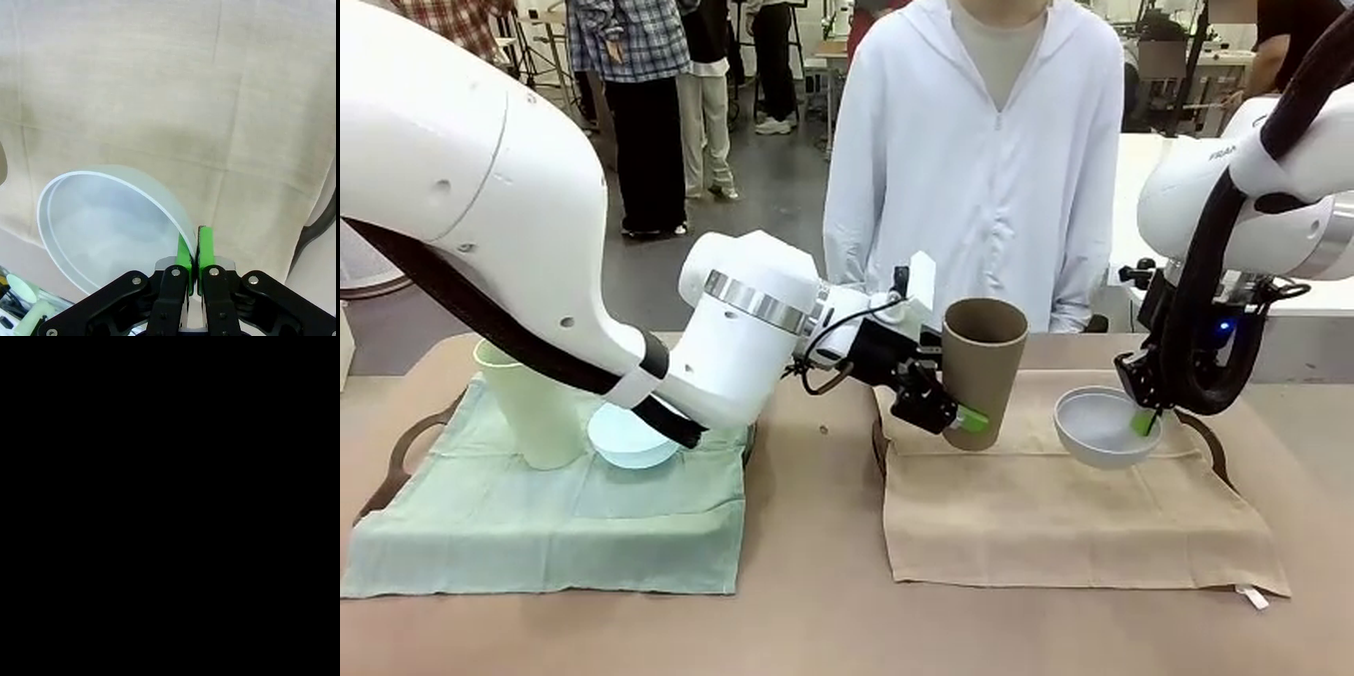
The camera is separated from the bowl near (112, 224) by 178 millimetres.
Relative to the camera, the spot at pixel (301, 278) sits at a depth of 244 millimetres.
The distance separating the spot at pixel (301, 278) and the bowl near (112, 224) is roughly 221 millimetres.
